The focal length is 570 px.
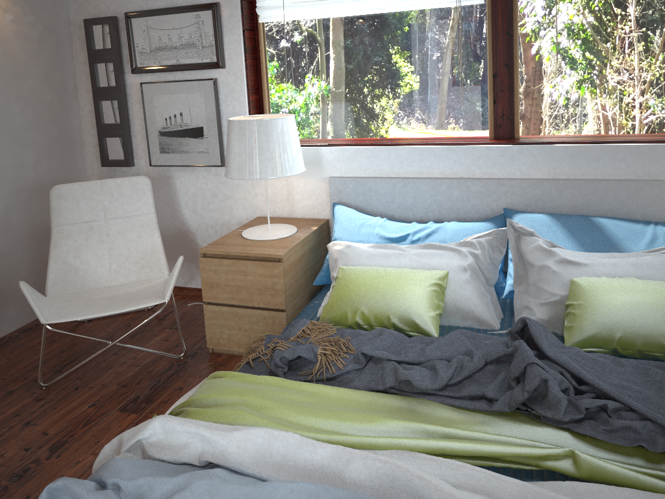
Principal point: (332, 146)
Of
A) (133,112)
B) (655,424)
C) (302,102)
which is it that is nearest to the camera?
(655,424)

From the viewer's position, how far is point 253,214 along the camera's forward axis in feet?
10.6

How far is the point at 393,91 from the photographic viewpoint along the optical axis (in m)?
3.01

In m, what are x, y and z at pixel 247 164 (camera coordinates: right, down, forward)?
(-0.40, 0.08, 2.64)

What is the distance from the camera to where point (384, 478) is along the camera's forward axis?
4.28 feet

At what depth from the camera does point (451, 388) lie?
161 cm

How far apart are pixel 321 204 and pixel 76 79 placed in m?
1.76

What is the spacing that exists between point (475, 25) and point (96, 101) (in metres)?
2.26

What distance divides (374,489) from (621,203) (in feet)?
5.96

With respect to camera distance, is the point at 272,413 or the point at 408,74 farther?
the point at 408,74

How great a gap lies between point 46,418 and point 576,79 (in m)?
2.73

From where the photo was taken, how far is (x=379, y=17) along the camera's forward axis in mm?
2984

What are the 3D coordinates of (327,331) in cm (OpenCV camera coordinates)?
(-2, 67, 206)

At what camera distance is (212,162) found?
128 inches

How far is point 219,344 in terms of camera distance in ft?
8.77

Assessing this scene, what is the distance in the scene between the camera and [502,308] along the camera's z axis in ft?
7.62

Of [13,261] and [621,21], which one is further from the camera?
[13,261]

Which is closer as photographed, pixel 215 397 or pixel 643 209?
pixel 215 397

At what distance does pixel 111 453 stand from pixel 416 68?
7.06ft

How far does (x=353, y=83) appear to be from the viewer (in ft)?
10.1

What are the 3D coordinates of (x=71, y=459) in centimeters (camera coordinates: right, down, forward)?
(-92, 110, 199)

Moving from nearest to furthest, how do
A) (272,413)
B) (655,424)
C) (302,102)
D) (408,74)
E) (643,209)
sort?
(655,424) → (272,413) → (643,209) → (408,74) → (302,102)

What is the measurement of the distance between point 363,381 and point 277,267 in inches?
35.2
